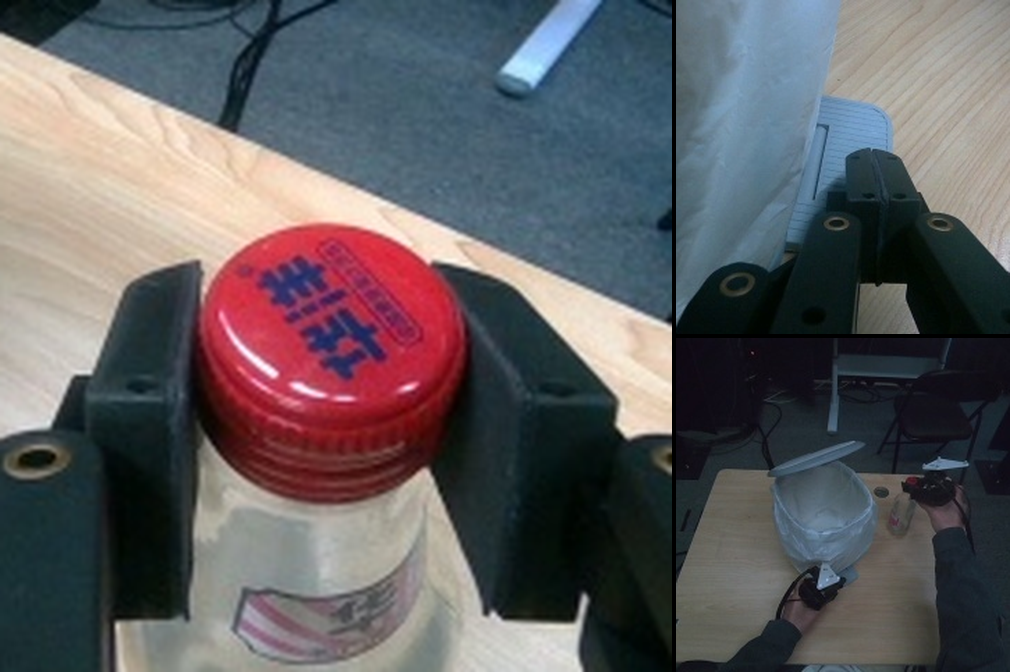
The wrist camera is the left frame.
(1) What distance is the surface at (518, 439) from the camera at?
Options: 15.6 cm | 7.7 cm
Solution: 7.7 cm
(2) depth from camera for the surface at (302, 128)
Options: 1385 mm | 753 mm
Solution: 1385 mm
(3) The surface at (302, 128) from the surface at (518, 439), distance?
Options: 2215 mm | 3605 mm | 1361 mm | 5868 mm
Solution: 1361 mm
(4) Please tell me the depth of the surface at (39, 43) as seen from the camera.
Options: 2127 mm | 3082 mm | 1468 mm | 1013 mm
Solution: 1468 mm
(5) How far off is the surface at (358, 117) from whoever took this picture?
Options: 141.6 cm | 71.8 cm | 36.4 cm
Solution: 141.6 cm
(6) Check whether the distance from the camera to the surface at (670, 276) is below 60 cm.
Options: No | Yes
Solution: No
